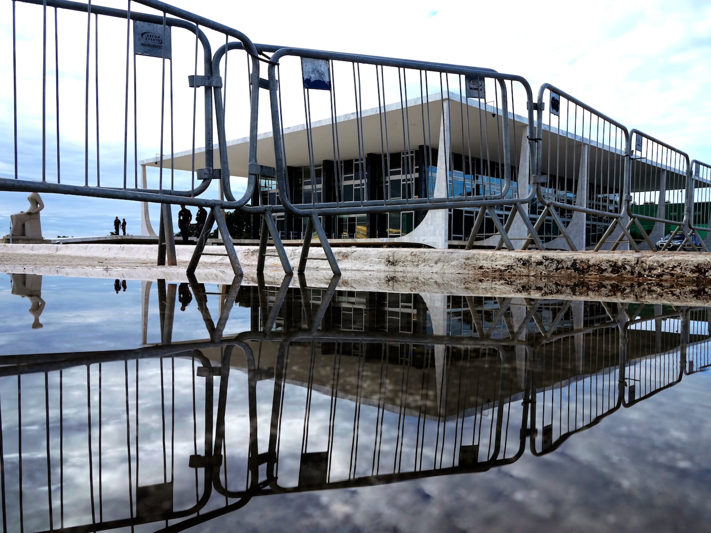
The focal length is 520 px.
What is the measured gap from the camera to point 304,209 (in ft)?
13.0

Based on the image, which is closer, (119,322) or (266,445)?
(266,445)

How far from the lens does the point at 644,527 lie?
18.3 inches

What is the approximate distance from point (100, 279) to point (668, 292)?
12.0 ft

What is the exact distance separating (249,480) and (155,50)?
338cm

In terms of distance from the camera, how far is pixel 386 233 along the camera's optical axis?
24.0 meters

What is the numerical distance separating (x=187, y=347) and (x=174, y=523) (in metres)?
0.87

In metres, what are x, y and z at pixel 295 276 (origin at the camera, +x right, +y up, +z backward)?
(-0.48, -0.08, -4.23)

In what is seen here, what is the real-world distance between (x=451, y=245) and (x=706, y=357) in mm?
18189

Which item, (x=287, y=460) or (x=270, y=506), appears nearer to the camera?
(x=270, y=506)

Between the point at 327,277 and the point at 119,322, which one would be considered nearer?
the point at 119,322

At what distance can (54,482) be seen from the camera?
57 cm

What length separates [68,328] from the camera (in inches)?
64.2

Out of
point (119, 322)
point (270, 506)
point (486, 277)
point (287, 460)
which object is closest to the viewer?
point (270, 506)

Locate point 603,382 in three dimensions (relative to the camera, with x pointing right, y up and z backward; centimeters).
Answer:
(49, -23, -102)

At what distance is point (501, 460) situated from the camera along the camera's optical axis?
2.06 feet

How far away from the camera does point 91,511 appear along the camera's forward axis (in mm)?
516

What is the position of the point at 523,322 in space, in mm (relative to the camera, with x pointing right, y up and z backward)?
(568, -189, -1761)

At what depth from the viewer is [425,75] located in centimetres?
455

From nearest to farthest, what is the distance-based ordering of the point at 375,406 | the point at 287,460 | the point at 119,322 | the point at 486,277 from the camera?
the point at 287,460
the point at 375,406
the point at 119,322
the point at 486,277

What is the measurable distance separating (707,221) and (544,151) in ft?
24.8

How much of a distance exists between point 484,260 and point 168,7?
8.84 ft

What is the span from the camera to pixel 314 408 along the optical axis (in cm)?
84
